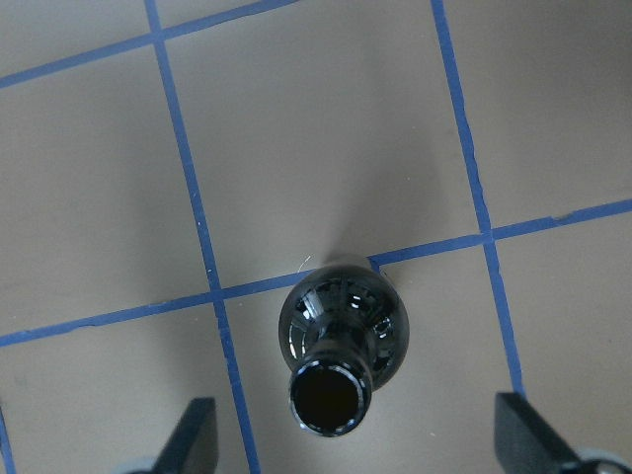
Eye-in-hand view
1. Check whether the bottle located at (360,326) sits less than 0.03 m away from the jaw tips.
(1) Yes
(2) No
2
